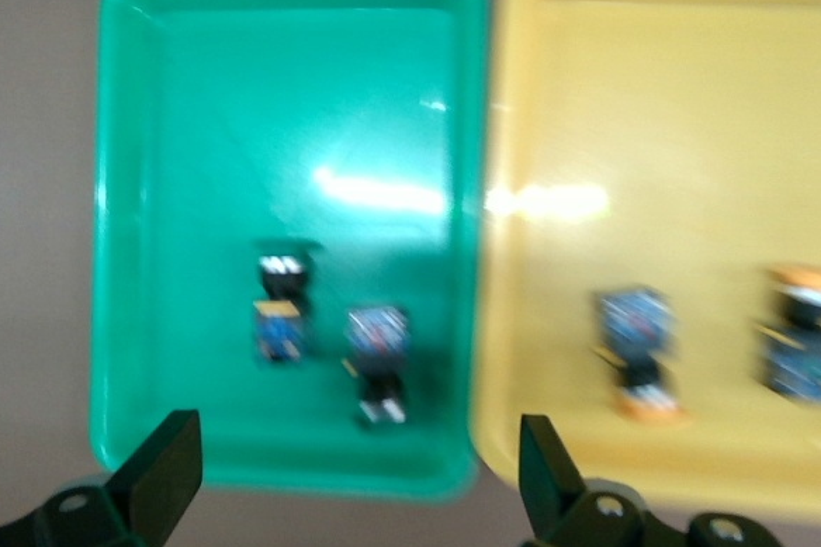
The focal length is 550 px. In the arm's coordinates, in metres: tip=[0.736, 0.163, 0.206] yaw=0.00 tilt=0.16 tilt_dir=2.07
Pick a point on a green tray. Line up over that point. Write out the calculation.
Green tray: at (293, 104)
Spot straight below the gripper: (403, 333)
Gap right in the picture ≈ -0.075 m
Gap up in the picture ≈ 0.152 m
Picture right, in the arm's axes = (cos(yaw), sin(yaw)) = (cos(0.00), sin(0.00)) = (1.000, 0.000)
Picture up, in the arm's axes = (-sin(yaw), cos(yaw)) = (0.000, 1.000)
Move = gap right × picture right + gap up × picture up = -0.075 × (1.000, 0.000) + 0.152 × (0.000, 1.000) = (-0.075, 0.152) m
Target = tip + move = (0.736, 0.163) + (-0.075, 0.152) = (0.661, 0.315) m
Distance to move = √((-0.075)² + 0.152²) = 0.169 m
Lined up before the move (within 0.02 m)? 0.169 ≥ 0.02, so no
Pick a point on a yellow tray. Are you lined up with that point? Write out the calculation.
Yellow tray: at (668, 137)
Spot straight below the gripper: (403, 333)
Gap right in the picture ≈ 0.172 m
Gap up in the picture ≈ 0.123 m
Picture right, in the arm's axes = (cos(yaw), sin(yaw)) = (cos(0.00), sin(0.00)) = (1.000, 0.000)
Picture up, in the arm's axes = (-sin(yaw), cos(yaw)) = (0.000, 1.000)
Move = gap right × picture right + gap up × picture up = 0.172 × (1.000, 0.000) + 0.123 × (0.000, 1.000) = (0.172, 0.123) m
Target = tip + move = (0.736, 0.163) + (0.172, 0.123) = (0.908, 0.286) m
Distance to move = √(0.172² + 0.123²) = 0.211 m
Lined up (within 0.02 m)? 0.211 ≥ 0.02, so no
